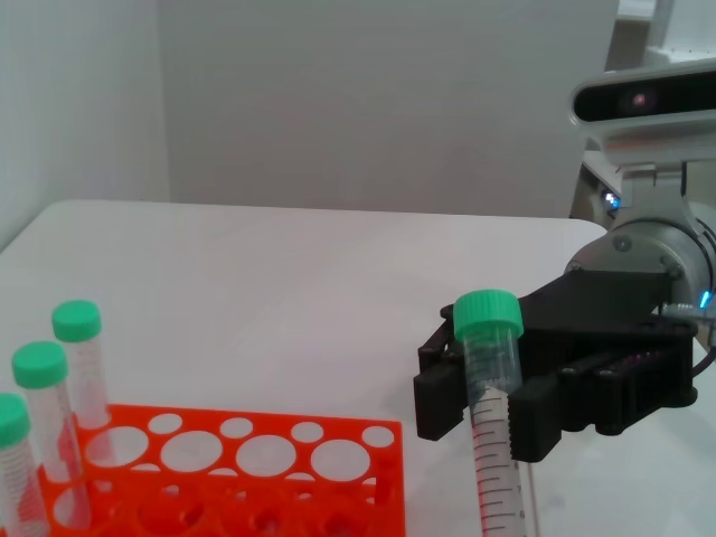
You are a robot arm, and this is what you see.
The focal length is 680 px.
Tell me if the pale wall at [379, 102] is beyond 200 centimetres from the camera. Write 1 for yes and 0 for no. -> 0
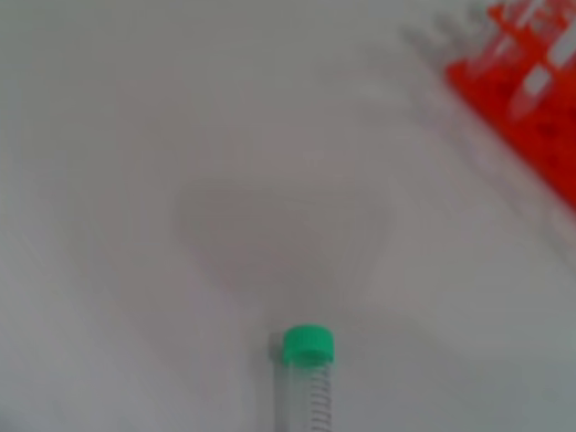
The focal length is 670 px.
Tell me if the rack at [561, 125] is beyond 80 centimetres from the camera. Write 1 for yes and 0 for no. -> 0
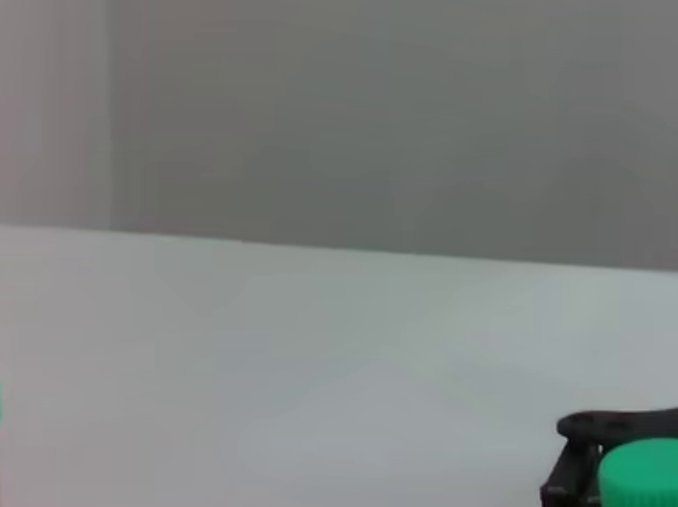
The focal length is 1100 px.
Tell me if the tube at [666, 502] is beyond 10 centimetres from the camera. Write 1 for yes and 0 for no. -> 1
